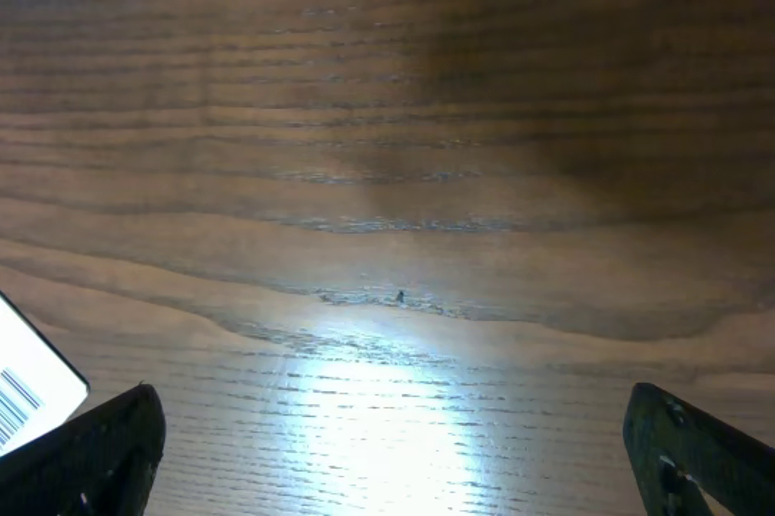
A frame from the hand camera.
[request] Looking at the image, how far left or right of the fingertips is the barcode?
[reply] 16.5 centimetres to the left
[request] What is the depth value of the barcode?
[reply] 20.0 centimetres
